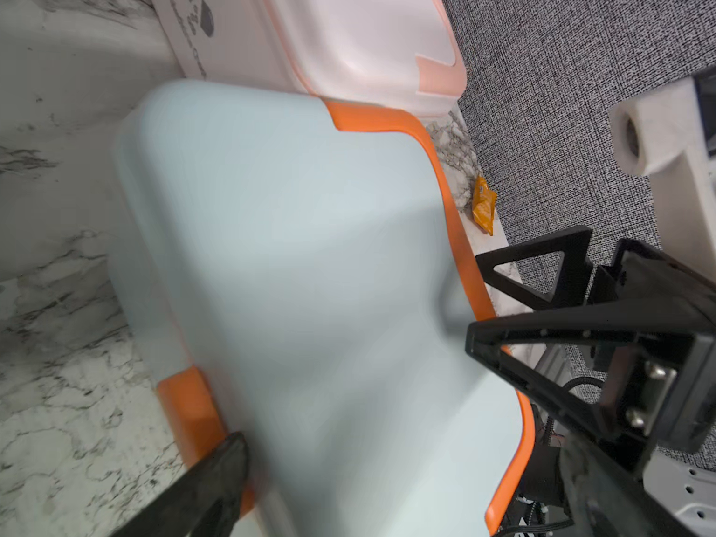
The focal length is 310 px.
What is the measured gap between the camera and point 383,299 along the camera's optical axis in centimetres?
12.9

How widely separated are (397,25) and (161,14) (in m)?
0.189

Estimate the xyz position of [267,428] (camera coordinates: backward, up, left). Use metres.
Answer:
(-0.099, -0.045, 0.027)

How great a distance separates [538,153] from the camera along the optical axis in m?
0.552

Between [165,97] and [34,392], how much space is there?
169mm

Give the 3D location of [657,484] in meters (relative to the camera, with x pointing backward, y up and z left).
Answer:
(-0.265, -0.197, -0.291)

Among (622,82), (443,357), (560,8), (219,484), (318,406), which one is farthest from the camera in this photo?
(560,8)

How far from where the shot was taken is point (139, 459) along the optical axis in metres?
0.195

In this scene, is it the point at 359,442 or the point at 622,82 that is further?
the point at 622,82

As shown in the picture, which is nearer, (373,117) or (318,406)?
(318,406)

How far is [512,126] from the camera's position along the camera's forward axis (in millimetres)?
572

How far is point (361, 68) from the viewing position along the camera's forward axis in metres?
0.163

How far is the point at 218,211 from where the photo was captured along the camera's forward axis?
100 millimetres

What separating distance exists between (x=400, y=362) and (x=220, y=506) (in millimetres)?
72

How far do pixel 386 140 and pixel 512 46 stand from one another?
56.0 centimetres

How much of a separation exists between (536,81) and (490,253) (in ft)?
1.638

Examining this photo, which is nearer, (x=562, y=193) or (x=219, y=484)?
(x=219, y=484)

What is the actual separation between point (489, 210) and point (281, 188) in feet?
1.554

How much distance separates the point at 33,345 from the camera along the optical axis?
18.4cm

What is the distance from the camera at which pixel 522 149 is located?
0.571 m

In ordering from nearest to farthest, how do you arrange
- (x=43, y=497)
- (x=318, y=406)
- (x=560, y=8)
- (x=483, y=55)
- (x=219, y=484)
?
(x=219, y=484) < (x=318, y=406) < (x=43, y=497) < (x=560, y=8) < (x=483, y=55)

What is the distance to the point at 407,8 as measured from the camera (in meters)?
0.199

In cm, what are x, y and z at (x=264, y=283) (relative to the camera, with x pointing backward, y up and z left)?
(-10.3, -0.4, 2.8)
